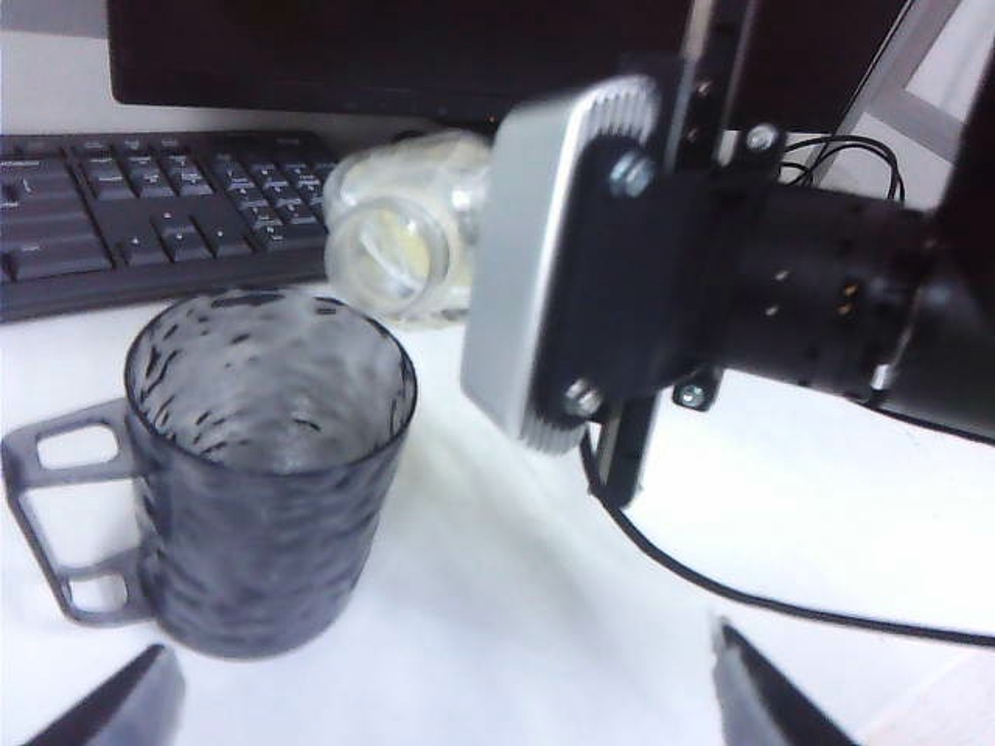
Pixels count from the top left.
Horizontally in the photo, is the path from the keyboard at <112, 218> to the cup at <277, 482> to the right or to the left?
right
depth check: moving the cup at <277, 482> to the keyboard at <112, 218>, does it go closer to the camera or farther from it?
farther
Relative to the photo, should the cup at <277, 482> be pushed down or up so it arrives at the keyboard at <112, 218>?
up
